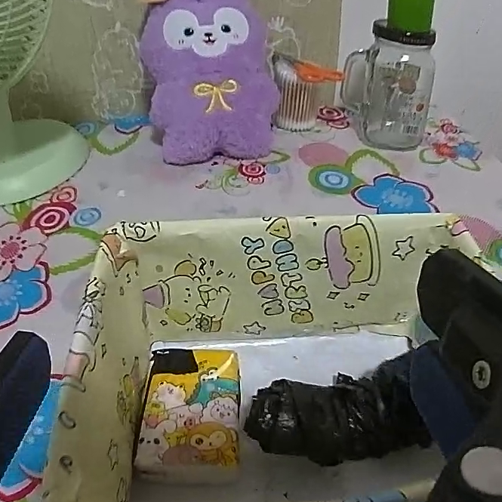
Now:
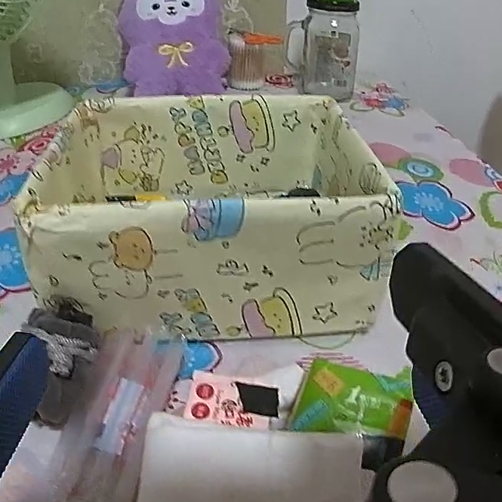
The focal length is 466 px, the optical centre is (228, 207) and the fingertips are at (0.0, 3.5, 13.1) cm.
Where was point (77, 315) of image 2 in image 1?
out of view
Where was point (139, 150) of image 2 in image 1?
[195, 288]
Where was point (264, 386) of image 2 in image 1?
out of view
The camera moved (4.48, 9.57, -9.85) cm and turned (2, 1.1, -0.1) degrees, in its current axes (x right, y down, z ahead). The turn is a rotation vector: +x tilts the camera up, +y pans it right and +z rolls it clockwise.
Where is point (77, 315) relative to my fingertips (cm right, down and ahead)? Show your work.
Match in image 1: out of view, so can't triangulate
Depth ≈ 21.7 cm
Right of the camera ≈ -7.4 cm
Down from the camera ≈ 5.3 cm
Offset = (right, down, depth) - fingertips = (-7.4, 5.3, 21.7) - (0.0, 3.5, 13.1) = (-7.4, 1.8, 8.6) cm
Between the fingers? no
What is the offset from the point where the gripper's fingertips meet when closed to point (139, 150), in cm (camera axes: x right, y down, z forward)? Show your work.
Match in image 1: (195, 288)
Lens distortion: small
With the camera's turn undone = (195, 288) rotated by (-2, -1.1, 0.1) degrees = (186, 305)
Parallax in y = 305 - 150 = 155 px
Pixels from centre = 305 - 207 = 98 px
Depth = (focal length × move down - pixels from centre × move ahead) / parallax = (466 × 9.57 - 98 × (-9.85)) / 155 = (4459.62 - (-965.3)) / 155 = 5424.92 / 155 = 35.0 cm
Right of the camera = (x - centre x) × depth / focal length = (139 - 228) × 35.0 / 466 = -6.7 cm
Down from the camera = (y - centre y) × depth / focal length = (150 - 207) × 35.0 / 466 = -4.3 cm
Offset = (right, down, depth) - fingertips = (-6.7, -4.3, 35.0) - (0.0, 3.5, 13.1) = (-6.7, -7.8, 21.9) cm
Between the fingers? no
